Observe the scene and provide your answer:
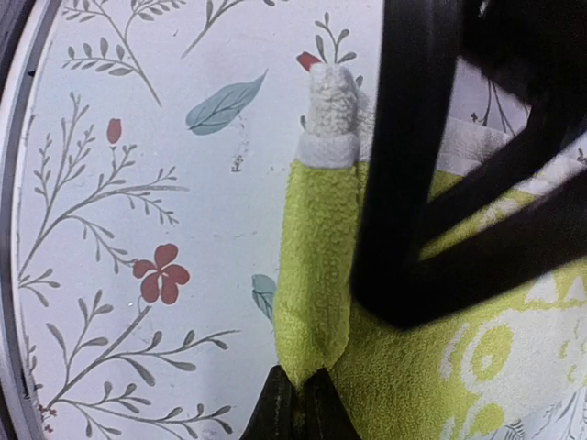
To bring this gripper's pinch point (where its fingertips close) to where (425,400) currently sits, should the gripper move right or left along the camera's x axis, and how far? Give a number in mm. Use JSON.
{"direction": "right", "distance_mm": 48}

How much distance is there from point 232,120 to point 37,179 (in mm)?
72

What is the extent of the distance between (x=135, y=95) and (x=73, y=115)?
2.4cm

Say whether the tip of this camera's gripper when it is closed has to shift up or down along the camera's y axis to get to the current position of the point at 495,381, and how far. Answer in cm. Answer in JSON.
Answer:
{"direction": "down", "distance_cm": 2.1}

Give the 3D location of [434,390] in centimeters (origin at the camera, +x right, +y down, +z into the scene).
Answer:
(5.3, 6.7, 9.9)

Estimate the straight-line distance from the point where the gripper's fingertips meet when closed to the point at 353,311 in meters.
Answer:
0.029

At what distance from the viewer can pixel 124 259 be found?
88 mm

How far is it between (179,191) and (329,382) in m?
0.072

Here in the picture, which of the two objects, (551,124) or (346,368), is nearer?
(551,124)

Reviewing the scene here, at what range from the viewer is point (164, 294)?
0.295ft

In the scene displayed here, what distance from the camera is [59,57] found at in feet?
0.268

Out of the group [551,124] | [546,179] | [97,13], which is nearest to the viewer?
[551,124]

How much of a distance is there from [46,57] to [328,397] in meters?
0.148

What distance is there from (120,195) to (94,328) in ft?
0.149

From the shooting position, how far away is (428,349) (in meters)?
0.099

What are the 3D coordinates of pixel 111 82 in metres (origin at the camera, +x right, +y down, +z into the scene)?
(-0.062, -0.046, 0.086)

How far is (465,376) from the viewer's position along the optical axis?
0.337ft

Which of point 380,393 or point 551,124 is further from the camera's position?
point 380,393

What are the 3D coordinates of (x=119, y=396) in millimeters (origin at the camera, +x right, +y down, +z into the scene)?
(-62, 63, 86)

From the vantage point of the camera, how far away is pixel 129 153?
88 millimetres

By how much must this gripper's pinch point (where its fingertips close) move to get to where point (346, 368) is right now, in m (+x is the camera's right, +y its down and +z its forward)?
(0.015, -0.003, 0.000)

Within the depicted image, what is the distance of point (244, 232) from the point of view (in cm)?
9.5

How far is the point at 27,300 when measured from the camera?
8.0 centimetres

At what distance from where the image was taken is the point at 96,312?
0.280 feet

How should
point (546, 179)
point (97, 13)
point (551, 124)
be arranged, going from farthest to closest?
point (546, 179) → point (97, 13) → point (551, 124)

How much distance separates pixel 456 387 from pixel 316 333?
0.070 metres
